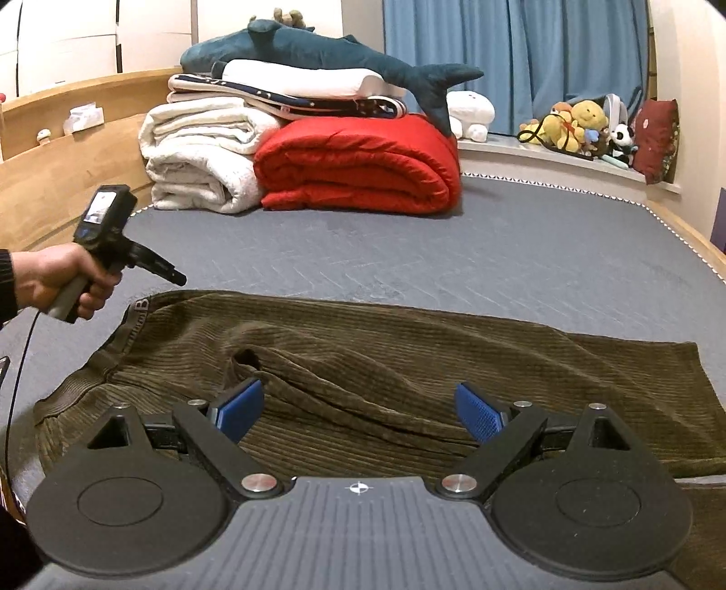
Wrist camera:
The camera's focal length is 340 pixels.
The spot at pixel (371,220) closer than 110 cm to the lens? yep
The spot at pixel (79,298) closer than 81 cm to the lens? yep
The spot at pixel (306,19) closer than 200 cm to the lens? yep
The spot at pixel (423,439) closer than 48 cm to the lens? yep
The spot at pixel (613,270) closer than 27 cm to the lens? nope
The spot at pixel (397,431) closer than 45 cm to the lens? yep
